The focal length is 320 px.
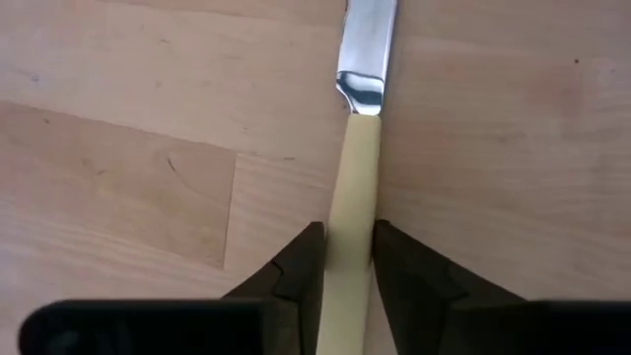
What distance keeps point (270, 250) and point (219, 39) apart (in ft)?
0.24

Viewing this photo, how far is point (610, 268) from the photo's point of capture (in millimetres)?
89

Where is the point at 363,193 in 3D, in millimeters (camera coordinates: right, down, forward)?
(14, 4, 95)

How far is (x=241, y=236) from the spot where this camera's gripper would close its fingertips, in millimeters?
38

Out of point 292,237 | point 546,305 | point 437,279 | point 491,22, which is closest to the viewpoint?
point 546,305

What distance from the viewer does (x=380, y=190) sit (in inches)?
3.94

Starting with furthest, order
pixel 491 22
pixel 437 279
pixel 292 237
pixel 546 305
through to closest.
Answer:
pixel 292 237, pixel 491 22, pixel 437 279, pixel 546 305

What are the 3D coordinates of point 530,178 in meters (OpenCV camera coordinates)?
(0.061, 0.000, 0.090)

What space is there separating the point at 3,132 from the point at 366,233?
0.15 metres

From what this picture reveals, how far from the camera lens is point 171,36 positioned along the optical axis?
0.354 feet

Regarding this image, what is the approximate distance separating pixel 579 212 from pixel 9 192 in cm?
21.0

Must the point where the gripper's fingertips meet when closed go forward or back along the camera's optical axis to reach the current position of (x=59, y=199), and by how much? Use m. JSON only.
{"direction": "forward", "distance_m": 0.020}

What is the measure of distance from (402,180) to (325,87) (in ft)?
0.12

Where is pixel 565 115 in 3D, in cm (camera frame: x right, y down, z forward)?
(6.8, -1.7, 8.6)

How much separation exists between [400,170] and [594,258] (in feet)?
0.19

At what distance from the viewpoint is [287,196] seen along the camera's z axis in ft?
0.35

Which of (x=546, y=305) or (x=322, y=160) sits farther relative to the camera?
(x=322, y=160)

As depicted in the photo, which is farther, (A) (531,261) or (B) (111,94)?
(B) (111,94)

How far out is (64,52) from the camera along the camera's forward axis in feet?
0.39

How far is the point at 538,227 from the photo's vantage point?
0.300ft

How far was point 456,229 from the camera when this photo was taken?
0.317 feet

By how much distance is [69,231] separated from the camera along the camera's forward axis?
131 mm

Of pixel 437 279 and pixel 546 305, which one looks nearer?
pixel 546 305

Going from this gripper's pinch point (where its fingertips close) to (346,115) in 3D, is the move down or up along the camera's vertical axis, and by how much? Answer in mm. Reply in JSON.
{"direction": "up", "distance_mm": 38}

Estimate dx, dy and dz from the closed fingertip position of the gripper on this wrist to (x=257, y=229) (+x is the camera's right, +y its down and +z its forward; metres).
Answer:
(-0.031, -0.001, 0.002)

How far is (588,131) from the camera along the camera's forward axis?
0.280 ft

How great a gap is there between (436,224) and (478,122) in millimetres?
32
